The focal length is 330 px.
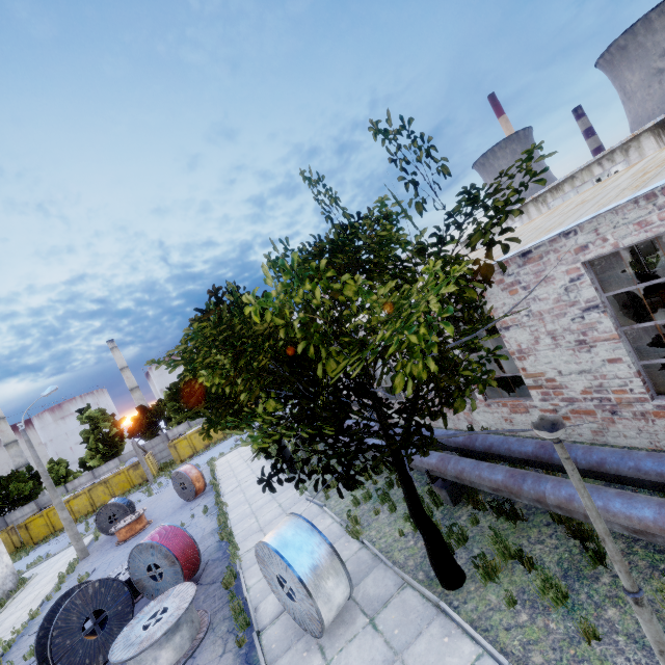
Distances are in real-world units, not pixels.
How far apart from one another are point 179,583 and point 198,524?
20.1 feet

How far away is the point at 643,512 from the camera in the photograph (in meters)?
4.44

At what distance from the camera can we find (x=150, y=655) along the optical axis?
298 inches

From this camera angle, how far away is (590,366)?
746cm

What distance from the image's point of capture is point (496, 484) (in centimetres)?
661

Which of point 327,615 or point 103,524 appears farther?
point 103,524

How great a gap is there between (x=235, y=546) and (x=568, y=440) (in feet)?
35.8

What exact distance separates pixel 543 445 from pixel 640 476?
1.66 m

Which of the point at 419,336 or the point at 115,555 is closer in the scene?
the point at 419,336

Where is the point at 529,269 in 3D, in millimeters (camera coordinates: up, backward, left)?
(1457, -7707, -4564)

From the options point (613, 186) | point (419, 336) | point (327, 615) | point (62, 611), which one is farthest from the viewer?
point (62, 611)

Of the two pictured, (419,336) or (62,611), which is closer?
(419,336)

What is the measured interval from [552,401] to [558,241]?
4.18m

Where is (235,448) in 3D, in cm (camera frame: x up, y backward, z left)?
(-1048, -3008, 879)

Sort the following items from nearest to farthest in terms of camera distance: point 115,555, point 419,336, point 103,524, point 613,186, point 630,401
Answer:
point 419,336 < point 630,401 < point 613,186 < point 115,555 < point 103,524

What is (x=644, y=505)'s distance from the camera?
14.7 feet

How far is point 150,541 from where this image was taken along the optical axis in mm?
10414

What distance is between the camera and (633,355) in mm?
6785

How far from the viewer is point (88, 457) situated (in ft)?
139

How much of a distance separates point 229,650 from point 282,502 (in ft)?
20.9

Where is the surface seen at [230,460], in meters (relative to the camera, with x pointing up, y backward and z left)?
(-10.22, -26.47, 8.15)

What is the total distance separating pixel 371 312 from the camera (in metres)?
4.06

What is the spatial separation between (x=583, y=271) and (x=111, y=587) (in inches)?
585
